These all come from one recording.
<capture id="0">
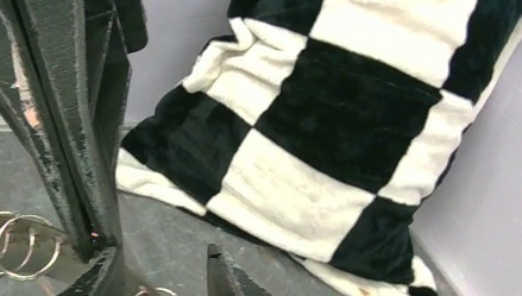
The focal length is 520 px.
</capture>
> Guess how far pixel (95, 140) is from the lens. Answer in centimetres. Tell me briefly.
From the lens, pixel (95, 140) is about 14.3 centimetres away.
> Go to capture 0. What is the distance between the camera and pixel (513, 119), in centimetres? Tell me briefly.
From the lens, pixel (513, 119) is about 73.7 centimetres away.
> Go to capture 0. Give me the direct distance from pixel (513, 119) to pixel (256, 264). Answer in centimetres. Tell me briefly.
The Euclidean distance from pixel (513, 119) to pixel (256, 264) measures 38.8 centimetres.
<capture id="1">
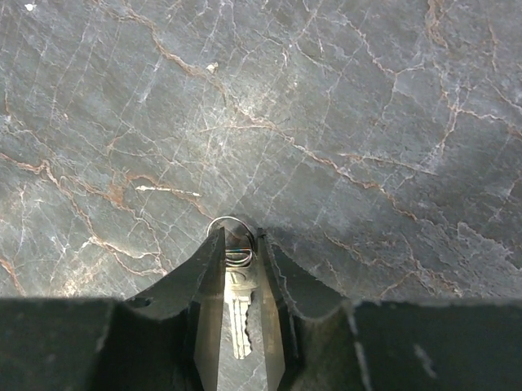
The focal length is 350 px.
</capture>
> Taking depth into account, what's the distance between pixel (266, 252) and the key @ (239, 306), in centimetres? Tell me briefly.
Pixel (266, 252) and the key @ (239, 306) are 5.5 centimetres apart.
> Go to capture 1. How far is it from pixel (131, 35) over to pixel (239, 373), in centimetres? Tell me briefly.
The direct distance between pixel (131, 35) and pixel (239, 373) works out to 16.5 centimetres.
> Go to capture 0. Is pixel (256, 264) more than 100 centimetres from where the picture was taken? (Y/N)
N.
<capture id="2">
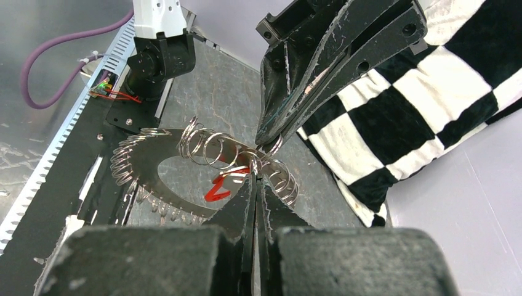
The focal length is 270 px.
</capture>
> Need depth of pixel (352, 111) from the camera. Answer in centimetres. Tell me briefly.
The distance from the camera to pixel (352, 111) is 64.9 centimetres.
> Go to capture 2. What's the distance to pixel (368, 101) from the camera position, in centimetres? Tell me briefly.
The camera is separated from pixel (368, 101) by 63.2 centimetres.
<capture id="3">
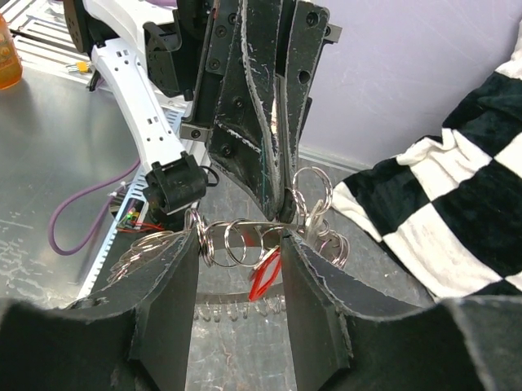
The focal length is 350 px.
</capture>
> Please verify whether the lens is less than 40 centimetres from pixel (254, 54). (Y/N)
Y.
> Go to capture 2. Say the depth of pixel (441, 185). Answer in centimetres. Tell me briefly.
From where the picture was taken, pixel (441, 185) is about 73.7 centimetres away.
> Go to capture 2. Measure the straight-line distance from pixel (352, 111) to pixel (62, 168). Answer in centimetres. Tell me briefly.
A string stretched from pixel (352, 111) to pixel (62, 168) would measure 58.8 centimetres.
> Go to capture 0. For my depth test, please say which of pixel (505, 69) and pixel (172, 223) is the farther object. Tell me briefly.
For pixel (505, 69) versus pixel (172, 223), the deeper object is pixel (505, 69).
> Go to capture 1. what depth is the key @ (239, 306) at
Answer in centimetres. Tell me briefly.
The distance from the camera to the key @ (239, 306) is 15.8 centimetres.
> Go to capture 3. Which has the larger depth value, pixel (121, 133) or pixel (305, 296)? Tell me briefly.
Of pixel (121, 133) and pixel (305, 296), the one farther from the camera is pixel (121, 133).
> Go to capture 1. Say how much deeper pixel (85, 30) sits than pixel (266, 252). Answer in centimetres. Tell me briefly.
The range offset of pixel (85, 30) beyond pixel (266, 252) is 5.1 centimetres.
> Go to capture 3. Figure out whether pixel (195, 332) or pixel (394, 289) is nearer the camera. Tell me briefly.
Of pixel (394, 289) and pixel (195, 332), the lower depth value goes to pixel (195, 332).
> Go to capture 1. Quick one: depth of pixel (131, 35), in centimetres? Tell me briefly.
The estimated depth of pixel (131, 35) from the camera is 15.9 centimetres.
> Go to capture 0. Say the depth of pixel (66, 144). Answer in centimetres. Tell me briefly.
Measured from the camera, pixel (66, 144) is 13.3 centimetres away.
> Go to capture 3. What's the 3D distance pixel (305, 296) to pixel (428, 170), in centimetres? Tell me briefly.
A straight line from pixel (305, 296) to pixel (428, 170) would be 63.6 centimetres long.
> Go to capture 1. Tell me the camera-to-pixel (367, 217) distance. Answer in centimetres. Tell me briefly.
Pixel (367, 217) sits 14.2 centimetres from the camera.
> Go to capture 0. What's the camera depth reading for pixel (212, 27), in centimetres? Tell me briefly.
The range from the camera to pixel (212, 27) is 76.5 centimetres.
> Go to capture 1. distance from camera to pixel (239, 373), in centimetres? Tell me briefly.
Seen from the camera, pixel (239, 373) lies at a depth of 16.4 centimetres.
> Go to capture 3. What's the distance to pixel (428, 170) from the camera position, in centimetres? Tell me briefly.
Pixel (428, 170) appears at a camera distance of 65.1 centimetres.
